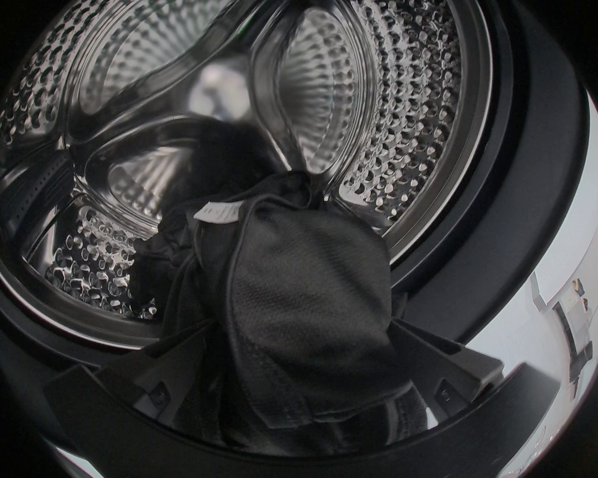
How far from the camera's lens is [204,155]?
0.194 m

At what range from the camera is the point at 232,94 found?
0.505ft

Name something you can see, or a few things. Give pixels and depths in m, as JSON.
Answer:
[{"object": "drum", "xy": [399, 112], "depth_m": 0.180}]

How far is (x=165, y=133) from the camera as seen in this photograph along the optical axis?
14.7 centimetres

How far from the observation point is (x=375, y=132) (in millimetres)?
225

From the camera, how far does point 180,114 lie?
0.457 ft

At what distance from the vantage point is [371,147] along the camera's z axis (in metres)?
0.233

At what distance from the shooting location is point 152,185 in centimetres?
19.4
